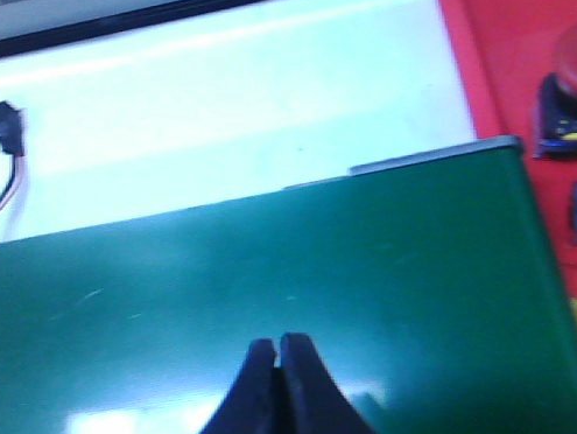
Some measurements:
From where the picture was taken, the surface at [9, 116] is about 0.389 m away.
Measured from the camera, the surface at [132, 144] sits behind the surface at [430, 219] by 0.125 m.
The range from the camera to the surface at [465, 167] is 0.261 m.
